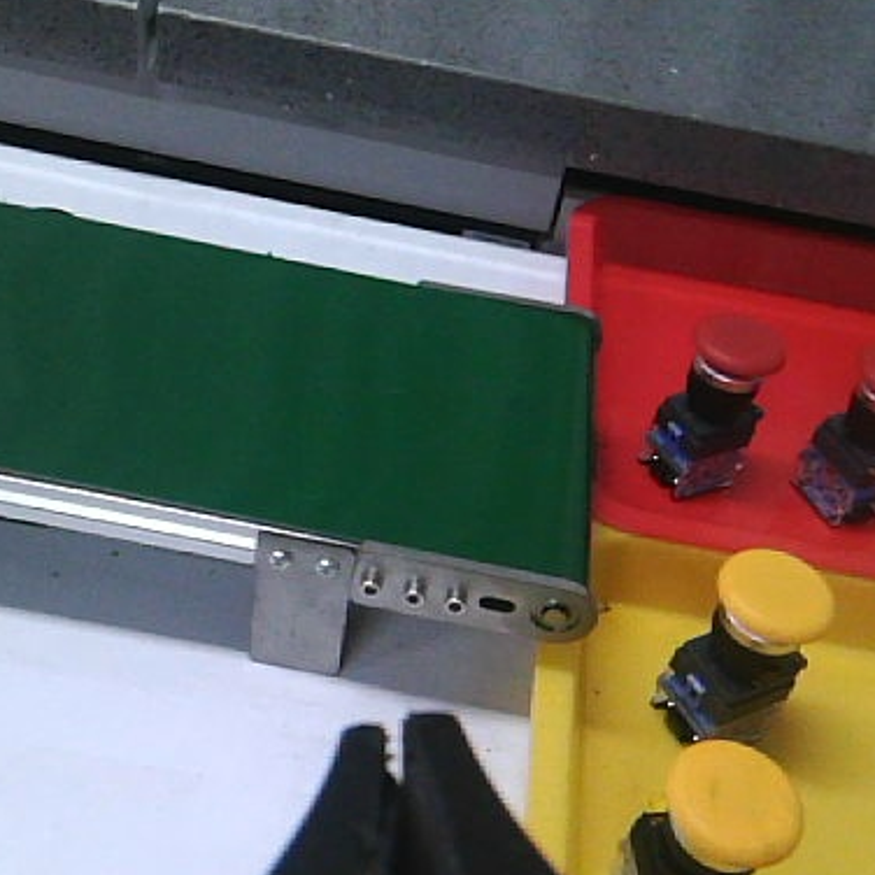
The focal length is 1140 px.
Estimate how far from the lens the dark red-capped push button located at [741, 347] is. Use a full sentence. Answer: From where the picture was taken, the dark red-capped push button located at [741, 347] is about 46.2 centimeters away.
Looking at the yellow button located at [731, 801], how wide is it? Use a full sentence. Answer: The estimated width of the yellow button located at [731, 801] is 3.6 centimeters.
Give me the depth of the yellow button located at [731, 801]. Use a full sentence. Answer: The distance from the camera to the yellow button located at [731, 801] comes out to 31.7 centimeters.
How far off is the dark red-capped push button located at [741, 347] from the yellow button located at [731, 801]? Use a full sentence. Answer: The real-world distance between the yellow button located at [731, 801] and the dark red-capped push button located at [741, 347] is approximately 20.9 centimeters.
